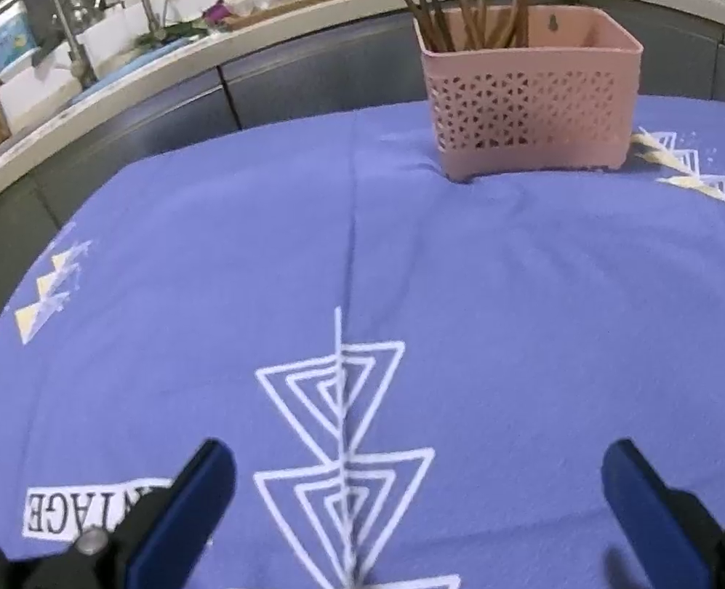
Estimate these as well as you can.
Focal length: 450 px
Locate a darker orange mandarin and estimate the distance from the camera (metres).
Can't see any darker orange mandarin
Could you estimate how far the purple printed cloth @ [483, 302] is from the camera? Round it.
0.25 meters
